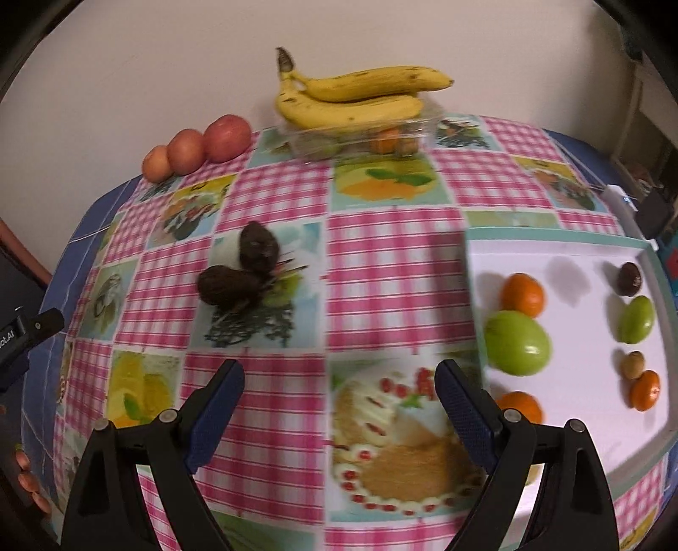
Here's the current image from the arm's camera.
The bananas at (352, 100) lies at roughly 249 mm from the camera.
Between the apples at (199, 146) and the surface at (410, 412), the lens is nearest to the surface at (410, 412).
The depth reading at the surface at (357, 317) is 186 mm.
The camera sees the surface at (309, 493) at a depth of 130 mm.
